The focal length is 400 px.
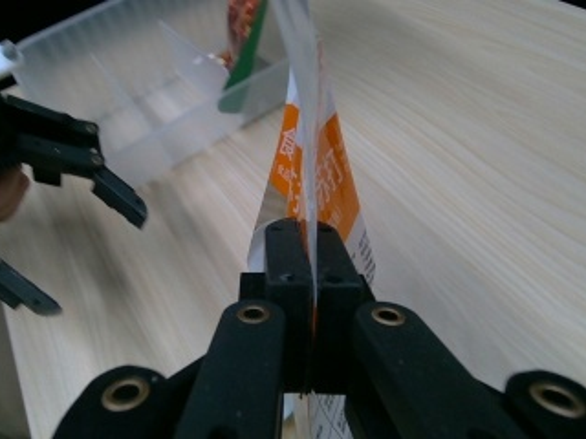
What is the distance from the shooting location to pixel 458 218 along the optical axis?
29.4cm

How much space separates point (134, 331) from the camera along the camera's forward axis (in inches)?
10.38

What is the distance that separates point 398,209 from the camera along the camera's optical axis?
0.304 meters

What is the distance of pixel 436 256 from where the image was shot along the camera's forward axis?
27.8 centimetres

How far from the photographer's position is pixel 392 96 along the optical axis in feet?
1.243

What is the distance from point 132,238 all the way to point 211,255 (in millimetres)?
70

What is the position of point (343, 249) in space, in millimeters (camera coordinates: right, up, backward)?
(11, -7, -91)

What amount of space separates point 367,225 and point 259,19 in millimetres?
173

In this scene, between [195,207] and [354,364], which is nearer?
[354,364]

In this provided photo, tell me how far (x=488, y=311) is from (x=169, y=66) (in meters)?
0.373

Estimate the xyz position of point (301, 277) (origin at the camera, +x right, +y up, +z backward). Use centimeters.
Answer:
(0.1, -1.1, -7.9)

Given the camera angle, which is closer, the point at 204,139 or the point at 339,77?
the point at 204,139

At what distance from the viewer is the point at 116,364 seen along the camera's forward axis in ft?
0.825

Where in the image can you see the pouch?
[319,165]

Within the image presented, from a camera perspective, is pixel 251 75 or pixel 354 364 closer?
pixel 354 364

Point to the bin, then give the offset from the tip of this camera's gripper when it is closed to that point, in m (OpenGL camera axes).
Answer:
[145, 90], offset (-0.157, 0.146, -0.302)

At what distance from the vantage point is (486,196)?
11.94 inches

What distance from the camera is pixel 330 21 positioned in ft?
1.538

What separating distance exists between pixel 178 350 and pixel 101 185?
11.7cm
